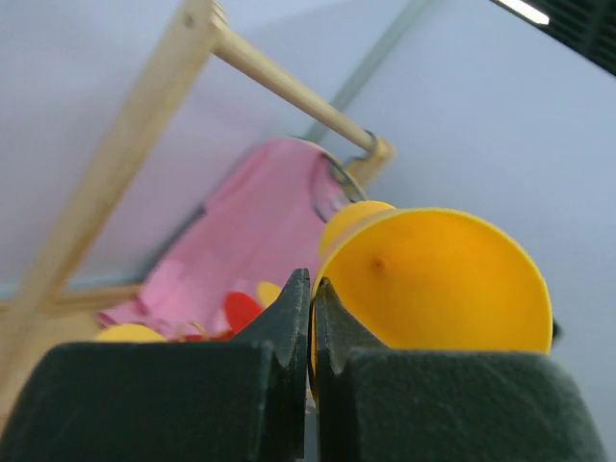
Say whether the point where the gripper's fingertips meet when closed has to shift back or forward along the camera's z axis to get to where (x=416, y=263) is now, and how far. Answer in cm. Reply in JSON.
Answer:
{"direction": "forward", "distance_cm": 2.5}

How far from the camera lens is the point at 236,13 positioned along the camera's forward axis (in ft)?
1.843

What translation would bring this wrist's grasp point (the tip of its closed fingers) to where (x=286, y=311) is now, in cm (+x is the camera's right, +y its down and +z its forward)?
(-0.7, 0.2, -4.8)

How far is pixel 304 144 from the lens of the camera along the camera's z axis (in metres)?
0.770

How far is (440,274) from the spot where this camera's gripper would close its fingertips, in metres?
0.062

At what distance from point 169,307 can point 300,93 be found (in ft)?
1.797

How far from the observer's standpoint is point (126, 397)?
3.1 centimetres

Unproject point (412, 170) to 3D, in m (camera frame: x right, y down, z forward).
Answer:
(0.217, -0.141, 0.829)

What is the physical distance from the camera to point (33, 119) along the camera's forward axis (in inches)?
18.83

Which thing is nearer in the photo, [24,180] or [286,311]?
[286,311]

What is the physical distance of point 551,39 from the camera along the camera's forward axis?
0.716 metres

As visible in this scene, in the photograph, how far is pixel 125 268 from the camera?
0.839 metres

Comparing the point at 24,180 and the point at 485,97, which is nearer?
the point at 24,180

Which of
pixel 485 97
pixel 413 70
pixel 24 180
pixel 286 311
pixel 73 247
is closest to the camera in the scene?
pixel 286 311

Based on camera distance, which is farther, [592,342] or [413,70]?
[413,70]

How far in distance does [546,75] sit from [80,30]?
780mm

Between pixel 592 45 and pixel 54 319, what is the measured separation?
11.677ft

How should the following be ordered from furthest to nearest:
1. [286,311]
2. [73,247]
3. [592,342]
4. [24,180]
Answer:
[592,342] → [24,180] → [73,247] → [286,311]

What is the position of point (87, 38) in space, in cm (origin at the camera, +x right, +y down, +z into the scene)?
(-27.7, -23.9, 45.4)

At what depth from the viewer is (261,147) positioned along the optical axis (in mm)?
815

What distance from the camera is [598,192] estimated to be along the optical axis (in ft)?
2.222

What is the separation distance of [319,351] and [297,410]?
0.015 meters

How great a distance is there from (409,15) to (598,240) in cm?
60.7

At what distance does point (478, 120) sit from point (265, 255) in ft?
1.708

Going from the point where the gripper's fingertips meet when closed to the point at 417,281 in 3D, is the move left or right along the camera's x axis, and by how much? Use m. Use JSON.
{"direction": "right", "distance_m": 0.049}

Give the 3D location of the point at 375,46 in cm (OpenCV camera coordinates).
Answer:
(14.3, -43.4, 86.2)

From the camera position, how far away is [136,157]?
14.08 inches
